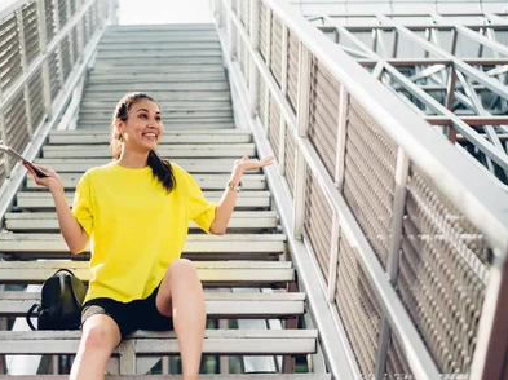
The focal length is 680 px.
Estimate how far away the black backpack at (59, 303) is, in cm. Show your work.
Opposite edges: (60, 268), (60, 330)
True size ≈ 23.3 cm
Size in pixels = 330 − 268 = 62 px
Depth = focal length × true size ÷ size in pixels = 680 × 23.3 ÷ 62 = 255.5 cm
